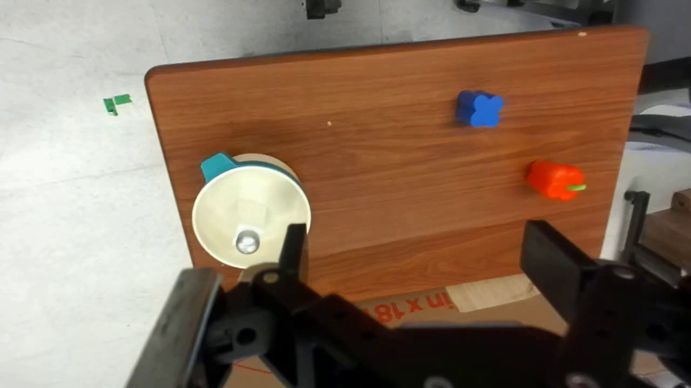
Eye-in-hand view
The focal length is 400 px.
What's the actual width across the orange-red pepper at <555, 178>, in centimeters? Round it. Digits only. 4
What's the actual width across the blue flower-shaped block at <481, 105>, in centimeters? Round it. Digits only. 5
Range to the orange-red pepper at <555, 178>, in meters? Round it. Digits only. 0.49
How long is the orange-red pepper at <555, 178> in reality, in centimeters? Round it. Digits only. 7
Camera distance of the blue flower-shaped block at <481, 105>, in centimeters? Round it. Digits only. 45
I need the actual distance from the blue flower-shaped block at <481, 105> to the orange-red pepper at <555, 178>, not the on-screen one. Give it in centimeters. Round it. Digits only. 14
